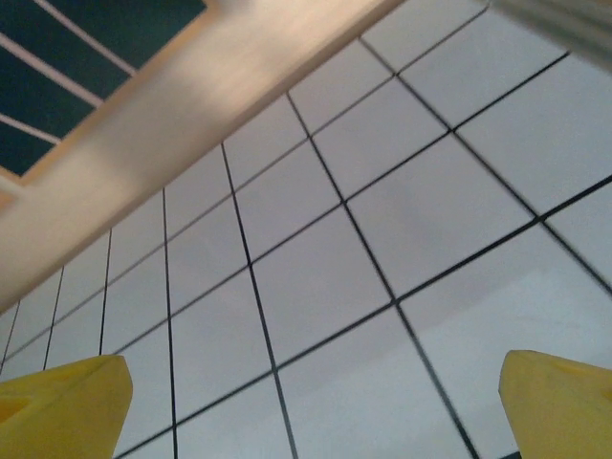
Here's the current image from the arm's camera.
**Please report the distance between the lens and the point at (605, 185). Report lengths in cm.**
about 21.5 centimetres

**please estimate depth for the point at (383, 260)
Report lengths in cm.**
about 26.8 centimetres

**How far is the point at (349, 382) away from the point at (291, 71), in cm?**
about 37.1 centimetres

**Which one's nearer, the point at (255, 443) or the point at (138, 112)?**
the point at (255, 443)

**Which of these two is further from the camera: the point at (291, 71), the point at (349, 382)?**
the point at (291, 71)

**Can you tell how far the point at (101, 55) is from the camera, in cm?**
about 39.3 centimetres

